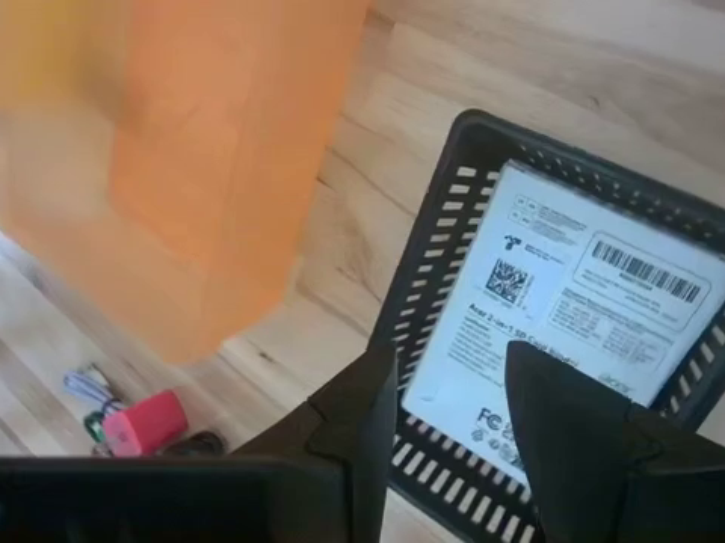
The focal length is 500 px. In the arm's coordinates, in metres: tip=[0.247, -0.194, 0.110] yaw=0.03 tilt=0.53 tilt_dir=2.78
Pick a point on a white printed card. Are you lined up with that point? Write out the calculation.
White printed card: at (577, 308)
Spot straight below the gripper: (547, 290)
Offset right in the picture ≈ 0.011 m
Offset up in the picture ≈ -0.005 m
Picture right, in the arm's axes = (cos(yaw), sin(yaw)) = (cos(0.03), sin(0.03)) = (1.000, 0.030)
Picture up, in the arm's axes = (-sin(yaw), cos(yaw)) = (-0.030, 1.000)
Move = offset right × picture right + offset up × picture up = 0.011 × (1.000, 0.030) + (-0.005) × (-0.030, 1.000) = (0.011, -0.005) m
Goal = tip + move = (0.247, -0.194) + (0.011, -0.005) = (0.258, -0.199) m
Distance to move = √(0.011² + (-0.005)²) = 0.012 m
Lined up (within 0.02 m)? 0.012 < 0.02, so yes
